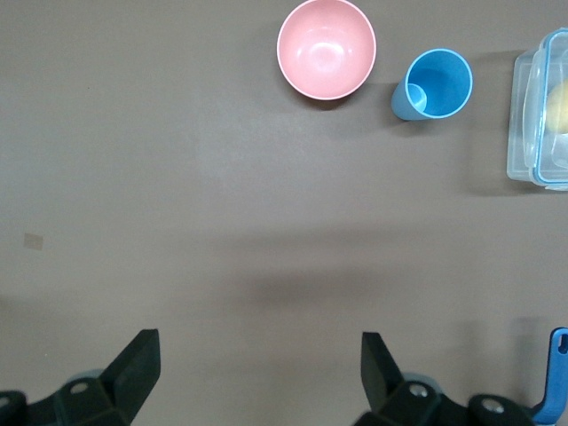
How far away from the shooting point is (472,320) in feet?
1.854

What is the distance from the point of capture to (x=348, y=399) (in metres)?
0.583

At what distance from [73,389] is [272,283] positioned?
46.1 cm

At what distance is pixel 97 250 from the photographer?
0.555 meters

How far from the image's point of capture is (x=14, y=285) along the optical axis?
56.2cm

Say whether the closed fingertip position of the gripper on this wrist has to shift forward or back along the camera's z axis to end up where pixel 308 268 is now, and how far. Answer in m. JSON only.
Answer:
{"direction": "forward", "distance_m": 0.392}

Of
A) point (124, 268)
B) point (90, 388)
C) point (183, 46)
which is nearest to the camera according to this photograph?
point (90, 388)

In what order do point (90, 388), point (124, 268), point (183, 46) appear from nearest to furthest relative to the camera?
point (90, 388) < point (183, 46) < point (124, 268)

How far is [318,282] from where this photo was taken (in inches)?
21.98

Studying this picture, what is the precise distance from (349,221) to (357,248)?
4.5 centimetres

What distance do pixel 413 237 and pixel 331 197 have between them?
0.147 meters

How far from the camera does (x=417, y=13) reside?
0.511 metres

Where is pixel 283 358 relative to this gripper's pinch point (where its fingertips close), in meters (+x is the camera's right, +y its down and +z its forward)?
(0.006, 0.181, 0.410)

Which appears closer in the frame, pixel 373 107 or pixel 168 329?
pixel 373 107

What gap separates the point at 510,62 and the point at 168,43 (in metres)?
0.522

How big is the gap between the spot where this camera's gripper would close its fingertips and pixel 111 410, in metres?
0.081

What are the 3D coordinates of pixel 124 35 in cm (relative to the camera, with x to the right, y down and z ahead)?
(-24.5, -27.1, 51.6)

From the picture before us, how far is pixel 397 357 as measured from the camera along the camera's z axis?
0.573 metres

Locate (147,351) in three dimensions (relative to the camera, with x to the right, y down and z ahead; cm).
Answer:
(-5.6, 5.5, 13.7)

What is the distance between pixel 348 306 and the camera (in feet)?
1.847

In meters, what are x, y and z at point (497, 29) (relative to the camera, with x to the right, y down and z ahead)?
(0.319, -0.279, 0.513)

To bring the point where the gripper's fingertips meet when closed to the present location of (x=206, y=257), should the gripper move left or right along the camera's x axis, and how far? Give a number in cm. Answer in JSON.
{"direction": "left", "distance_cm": 11.8}

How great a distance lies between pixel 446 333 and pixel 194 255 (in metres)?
0.436

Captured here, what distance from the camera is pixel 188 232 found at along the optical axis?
550 mm

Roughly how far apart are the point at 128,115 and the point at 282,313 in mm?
398

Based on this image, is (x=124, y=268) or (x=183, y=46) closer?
(x=183, y=46)

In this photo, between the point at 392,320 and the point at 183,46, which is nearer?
the point at 183,46
